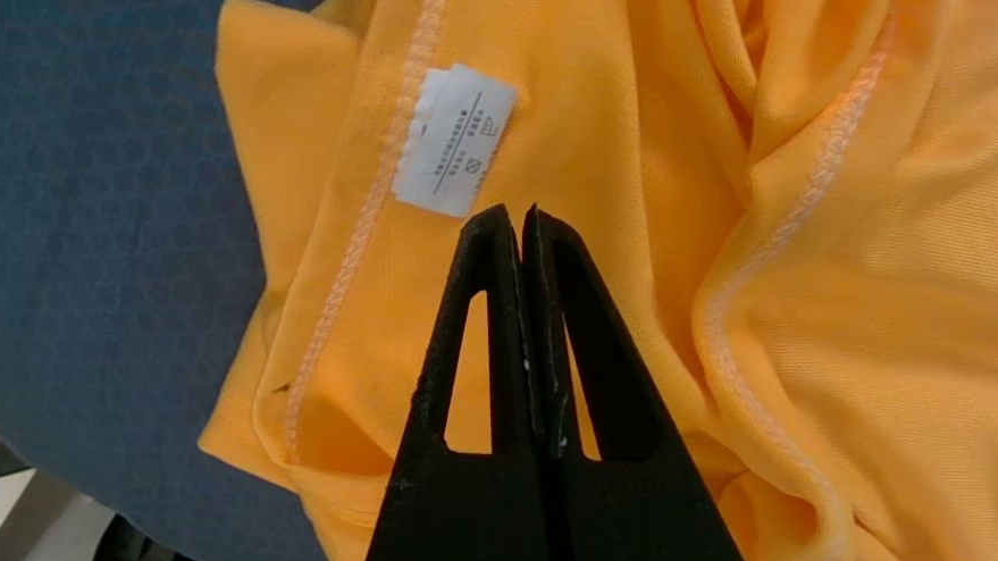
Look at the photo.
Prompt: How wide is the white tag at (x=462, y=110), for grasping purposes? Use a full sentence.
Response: The true width of the white tag at (x=462, y=110) is 18 millimetres.

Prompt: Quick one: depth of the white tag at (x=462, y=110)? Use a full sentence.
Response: From the lens, the white tag at (x=462, y=110) is about 150 millimetres away.

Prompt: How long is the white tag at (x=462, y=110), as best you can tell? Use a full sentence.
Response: Measured along its longest side, the white tag at (x=462, y=110) is about 30 millimetres.

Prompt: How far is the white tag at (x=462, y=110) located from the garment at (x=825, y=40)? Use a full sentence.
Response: Taking depth into account, the white tag at (x=462, y=110) and the garment at (x=825, y=40) are 73 millimetres apart.

